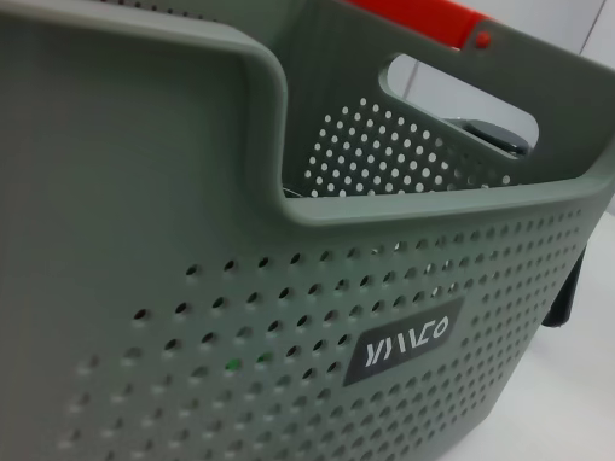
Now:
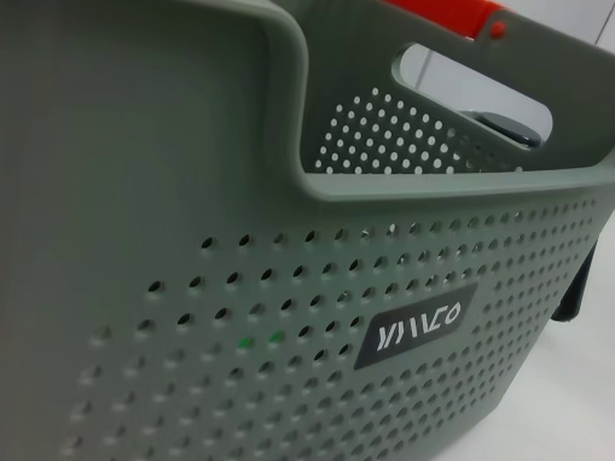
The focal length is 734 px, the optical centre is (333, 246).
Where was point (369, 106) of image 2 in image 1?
[357, 116]
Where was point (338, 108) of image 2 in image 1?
[327, 118]
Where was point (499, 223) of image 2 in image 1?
[485, 238]
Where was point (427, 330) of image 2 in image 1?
[415, 344]
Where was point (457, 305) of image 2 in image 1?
[445, 319]
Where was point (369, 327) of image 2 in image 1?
[356, 344]
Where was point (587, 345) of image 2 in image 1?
[579, 350]
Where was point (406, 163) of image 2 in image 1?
[395, 173]
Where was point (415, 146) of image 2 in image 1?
[403, 156]
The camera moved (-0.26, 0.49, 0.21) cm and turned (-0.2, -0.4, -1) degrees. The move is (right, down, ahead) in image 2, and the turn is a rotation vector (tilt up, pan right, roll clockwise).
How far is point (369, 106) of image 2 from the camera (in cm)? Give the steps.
Match in image 1: (357, 116)
Lens distortion: small
Corrected for the turn = (357, 116) rotated by (0.2, 0.4, 1) degrees = (364, 114)
Shift in y = 114 - 106 = 8 px, too small to triangulate
Depth by eye ≈ 46.9 cm
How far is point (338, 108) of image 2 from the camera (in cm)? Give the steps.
Match in image 1: (327, 118)
Lens distortion: small
Corrected for the turn = (327, 118) rotated by (0.2, 0.4, 1) degrees = (334, 115)
Shift in y = 115 - 108 = 7 px, too small to triangulate
Depth by eye ≈ 47.9 cm
